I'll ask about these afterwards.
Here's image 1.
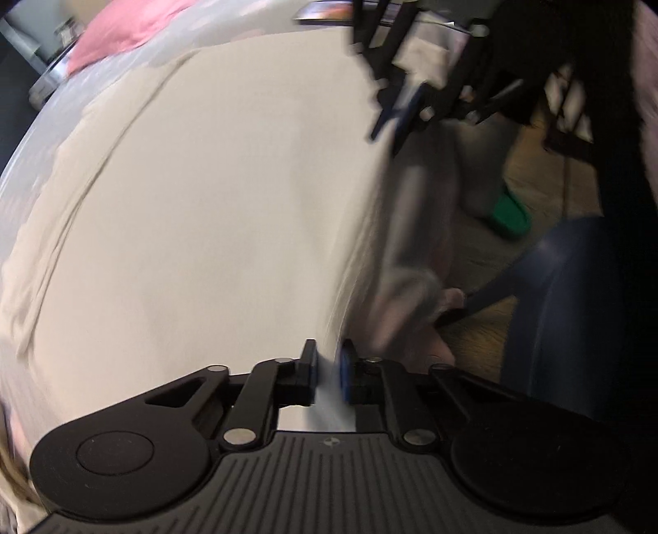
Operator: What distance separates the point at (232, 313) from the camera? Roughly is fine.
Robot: 188 millimeters.
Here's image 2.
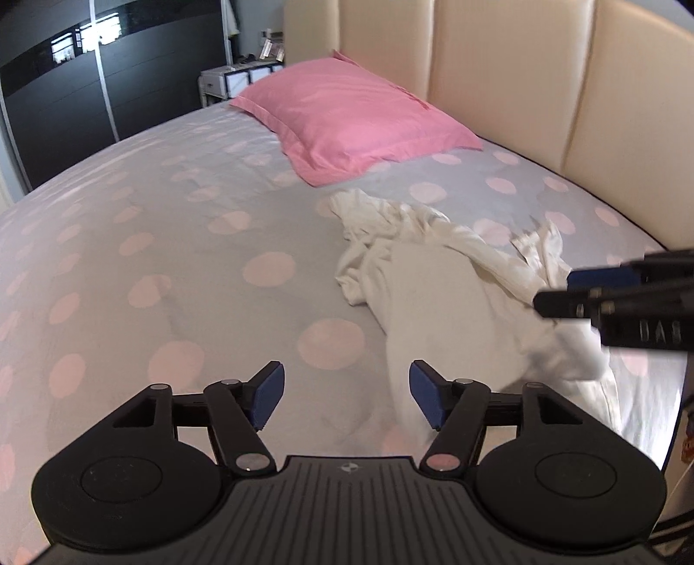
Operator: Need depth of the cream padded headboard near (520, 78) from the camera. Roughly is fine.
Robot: 612 millimeters.
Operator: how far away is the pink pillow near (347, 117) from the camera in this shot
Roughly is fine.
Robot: 653 millimeters.
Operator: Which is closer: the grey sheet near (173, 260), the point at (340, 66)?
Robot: The grey sheet near (173, 260).
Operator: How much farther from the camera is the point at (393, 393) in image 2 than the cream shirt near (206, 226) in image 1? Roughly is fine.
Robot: 65 millimeters.
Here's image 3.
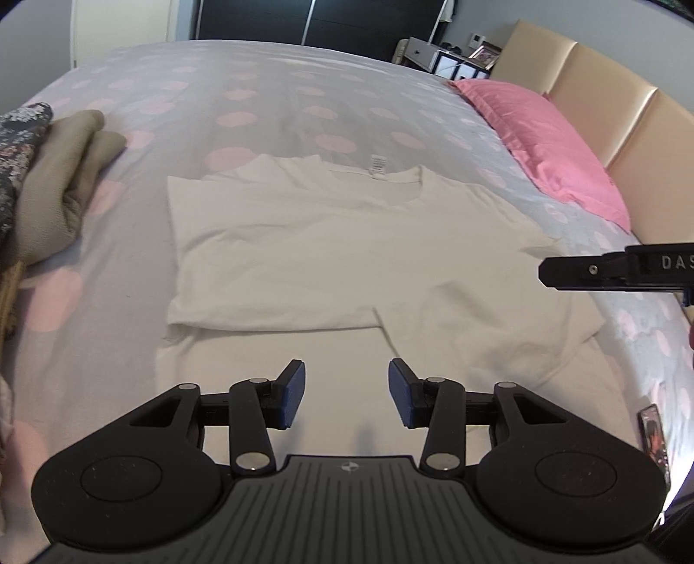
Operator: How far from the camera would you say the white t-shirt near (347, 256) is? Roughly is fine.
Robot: 312 millimeters.
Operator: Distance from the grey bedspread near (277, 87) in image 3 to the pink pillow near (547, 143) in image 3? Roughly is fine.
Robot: 739 millimeters.
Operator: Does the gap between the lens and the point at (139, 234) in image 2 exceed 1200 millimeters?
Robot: No.
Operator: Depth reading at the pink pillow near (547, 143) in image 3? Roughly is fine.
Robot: 727 millimeters.
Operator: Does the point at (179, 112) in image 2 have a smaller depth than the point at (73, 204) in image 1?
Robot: No.
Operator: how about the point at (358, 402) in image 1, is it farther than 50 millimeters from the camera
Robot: Yes.
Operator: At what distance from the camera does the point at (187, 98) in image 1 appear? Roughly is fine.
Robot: 297 millimeters.
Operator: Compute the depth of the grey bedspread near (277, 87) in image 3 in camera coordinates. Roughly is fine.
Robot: 639 millimeters.
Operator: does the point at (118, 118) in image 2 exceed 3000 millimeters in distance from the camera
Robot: No.
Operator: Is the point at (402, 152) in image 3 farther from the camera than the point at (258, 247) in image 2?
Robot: Yes.
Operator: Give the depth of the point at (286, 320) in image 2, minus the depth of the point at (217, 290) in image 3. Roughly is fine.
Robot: 126 millimeters.
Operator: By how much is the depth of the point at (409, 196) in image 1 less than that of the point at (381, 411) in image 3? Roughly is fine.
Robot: 54 millimeters.
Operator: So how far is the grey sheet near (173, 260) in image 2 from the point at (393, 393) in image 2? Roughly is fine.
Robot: 384 millimeters.
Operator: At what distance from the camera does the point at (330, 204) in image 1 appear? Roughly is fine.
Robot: 196 millimeters.
